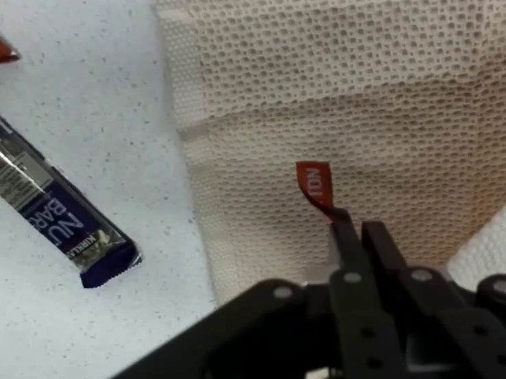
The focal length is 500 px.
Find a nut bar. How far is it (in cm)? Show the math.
Position in the image: (31, 179)
Edges: (1, 197), (42, 156)
Size in the image = √((42 − 1)² + (197 − 156)²) = 58 px
Physical size ≈ 3.5 cm
Distance from the camera = focal length × physical size ÷ size in the image = 500 × 3.5 ÷ 58 = 30.2 cm
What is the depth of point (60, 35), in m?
0.268
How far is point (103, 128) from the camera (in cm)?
29.3
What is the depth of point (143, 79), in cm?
27.4
